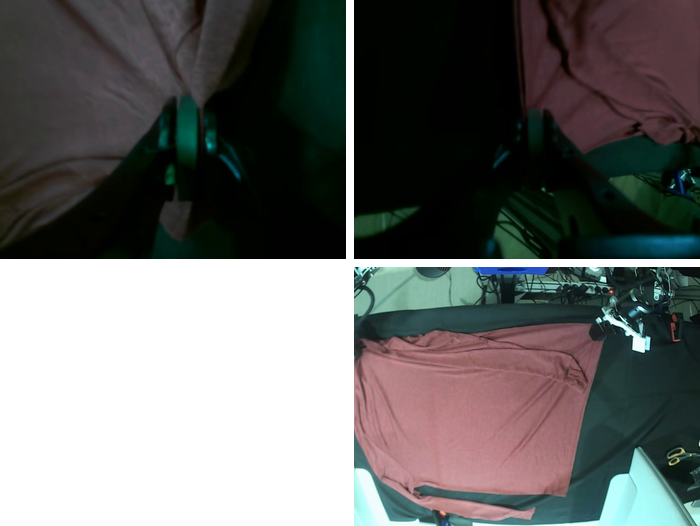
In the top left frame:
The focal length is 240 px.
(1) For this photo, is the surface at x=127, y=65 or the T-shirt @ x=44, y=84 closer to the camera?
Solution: surface at x=127, y=65
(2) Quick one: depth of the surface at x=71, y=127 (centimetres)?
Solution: 20.0
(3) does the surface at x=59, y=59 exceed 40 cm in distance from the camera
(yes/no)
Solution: no
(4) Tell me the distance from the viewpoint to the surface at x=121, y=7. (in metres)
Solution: 0.152
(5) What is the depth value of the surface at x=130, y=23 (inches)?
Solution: 5.9
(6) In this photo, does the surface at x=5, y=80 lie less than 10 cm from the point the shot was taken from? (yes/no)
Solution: no
